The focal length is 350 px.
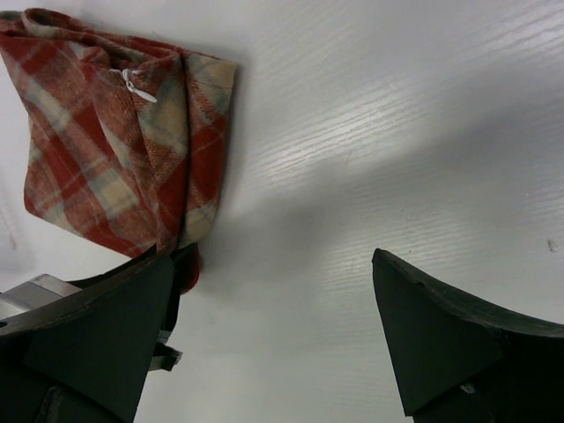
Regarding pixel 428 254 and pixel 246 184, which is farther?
pixel 246 184

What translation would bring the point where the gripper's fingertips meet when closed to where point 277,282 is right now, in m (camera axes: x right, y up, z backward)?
(0.000, -0.040, -0.134)

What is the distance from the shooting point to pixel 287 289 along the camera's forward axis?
0.280m

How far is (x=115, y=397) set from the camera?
9.7 centimetres

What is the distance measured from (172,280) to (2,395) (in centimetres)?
8.9

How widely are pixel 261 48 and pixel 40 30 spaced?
0.563 ft

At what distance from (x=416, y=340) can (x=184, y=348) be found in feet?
1.117

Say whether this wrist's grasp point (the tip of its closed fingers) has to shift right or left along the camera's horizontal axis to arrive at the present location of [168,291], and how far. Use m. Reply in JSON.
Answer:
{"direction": "left", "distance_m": 0.043}

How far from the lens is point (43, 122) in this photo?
30.8 centimetres

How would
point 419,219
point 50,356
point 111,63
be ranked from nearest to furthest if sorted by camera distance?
point 50,356 < point 419,219 < point 111,63

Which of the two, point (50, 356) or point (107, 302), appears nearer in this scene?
point (50, 356)

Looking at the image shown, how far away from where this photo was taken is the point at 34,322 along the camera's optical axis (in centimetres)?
7.5

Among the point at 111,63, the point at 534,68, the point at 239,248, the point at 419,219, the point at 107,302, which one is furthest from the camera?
the point at 239,248

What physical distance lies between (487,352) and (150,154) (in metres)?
0.225

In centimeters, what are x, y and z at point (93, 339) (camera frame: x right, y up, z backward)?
(-4.8, -3.3, -8.7)

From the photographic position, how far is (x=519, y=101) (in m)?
0.167

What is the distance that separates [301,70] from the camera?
220mm

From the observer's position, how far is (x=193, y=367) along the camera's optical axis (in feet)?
1.268

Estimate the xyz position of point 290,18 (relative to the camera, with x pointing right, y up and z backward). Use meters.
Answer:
(0.005, 0.119, -0.214)

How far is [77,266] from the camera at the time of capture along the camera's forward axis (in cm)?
46.6

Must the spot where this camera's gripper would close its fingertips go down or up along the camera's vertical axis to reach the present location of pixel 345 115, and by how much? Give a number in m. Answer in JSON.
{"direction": "up", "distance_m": 0.078}

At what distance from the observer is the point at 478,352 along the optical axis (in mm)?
68

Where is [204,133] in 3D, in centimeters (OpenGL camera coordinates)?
(-5.6, 5.4, -24.6)

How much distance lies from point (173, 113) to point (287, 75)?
0.265 feet

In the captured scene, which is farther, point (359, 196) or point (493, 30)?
point (359, 196)

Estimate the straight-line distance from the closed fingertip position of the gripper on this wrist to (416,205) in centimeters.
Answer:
10.5

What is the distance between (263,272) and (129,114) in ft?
0.509
